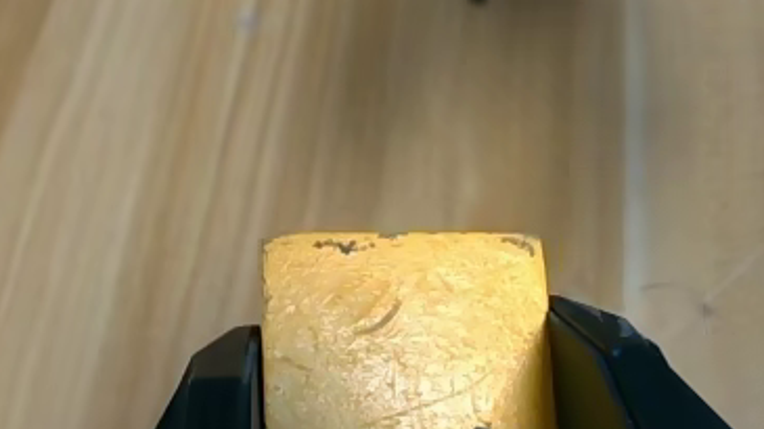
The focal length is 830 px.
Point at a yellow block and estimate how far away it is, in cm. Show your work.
Pixel: (405, 342)
Edge pixels: (265, 374), (550, 365)
Span in pixels = √((550 - 265)² + (374 - 365)²) = 285 px
Real span ≈ 3.8 cm
Depth = focal length × real span / span in pixels = 830 × 3.8 / 285 = 11.1 cm
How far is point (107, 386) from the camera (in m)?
0.258
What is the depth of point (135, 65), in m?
0.307
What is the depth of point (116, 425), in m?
0.253
